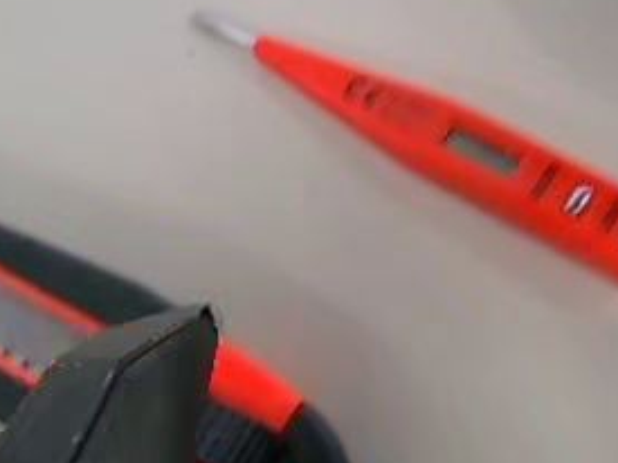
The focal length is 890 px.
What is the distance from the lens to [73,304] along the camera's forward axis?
0.581 ft

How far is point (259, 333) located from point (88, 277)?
34 mm

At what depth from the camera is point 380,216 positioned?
190 millimetres

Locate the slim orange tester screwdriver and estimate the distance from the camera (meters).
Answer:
[443, 151], 0.185 meters

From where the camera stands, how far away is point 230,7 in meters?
0.219

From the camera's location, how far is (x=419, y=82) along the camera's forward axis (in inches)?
7.98

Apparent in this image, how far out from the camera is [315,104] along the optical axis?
20.3 centimetres

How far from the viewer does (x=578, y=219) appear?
0.561ft

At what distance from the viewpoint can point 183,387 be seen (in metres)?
0.094

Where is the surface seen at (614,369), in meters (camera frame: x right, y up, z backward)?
(0.060, -0.027, -0.168)

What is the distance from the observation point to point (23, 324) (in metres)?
0.176

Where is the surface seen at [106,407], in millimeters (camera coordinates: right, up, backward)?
(-16, -14, -73)

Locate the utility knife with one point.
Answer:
(46,358)

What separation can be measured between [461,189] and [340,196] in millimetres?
26

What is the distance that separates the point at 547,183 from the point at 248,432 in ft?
0.250
